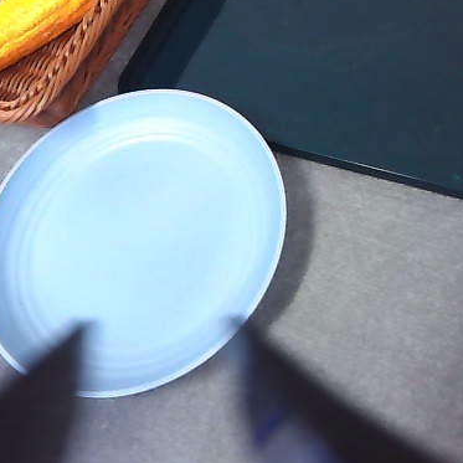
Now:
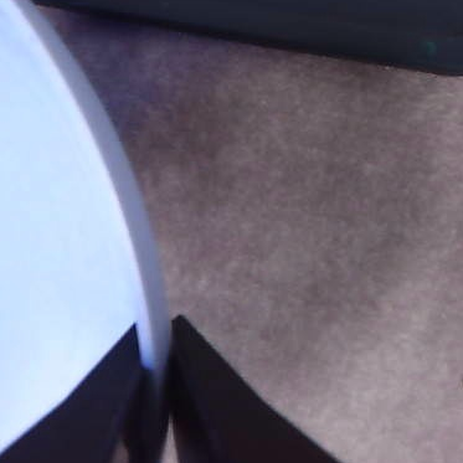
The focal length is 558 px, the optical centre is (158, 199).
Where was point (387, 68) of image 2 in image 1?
[426, 192]
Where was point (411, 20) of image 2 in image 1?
[444, 162]
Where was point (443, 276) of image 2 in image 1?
out of view
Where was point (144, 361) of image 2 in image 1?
on the gripper
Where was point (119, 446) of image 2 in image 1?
on the gripper
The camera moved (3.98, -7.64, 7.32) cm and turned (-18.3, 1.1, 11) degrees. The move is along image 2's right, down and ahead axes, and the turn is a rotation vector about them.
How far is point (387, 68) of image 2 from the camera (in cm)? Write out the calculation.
Same point in image 1: (426, 192)
Lens distortion: small
Without the rotation = (426, 192) rotated by (18.3, -1.1, -11) degrees = (407, -46)
Disparity in y = -46 - 68 = -114 px
Pixels from centre = -46 - 199 = -245 px
Depth = (focal length * move down - pixels from centre * move ahead) / disparity = (558 * (-7.64) - (-245) * 7.32) / (-114) = (-4263.12 - (-1793.4)) / (-114) = -2469.72 / (-114) = 21.7 cm
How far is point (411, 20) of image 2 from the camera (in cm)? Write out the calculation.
Same point in image 1: (444, 162)
Lens distortion: small
Without the rotation = (444, 162) rotated by (18.3, -1.1, -11) degrees = (425, -85)
Disparity in y = -85 - 20 = -105 px
Pixels from centre = -85 - 199 = -284 px
Depth = (focal length * move down - pixels from centre * move ahead) / disparity = (558 * (-7.64) - (-284) * 7.32) / (-105) = (-4263.12 - (-2078.88)) / (-105) = -2184.24 / (-105) = 20.8 cm
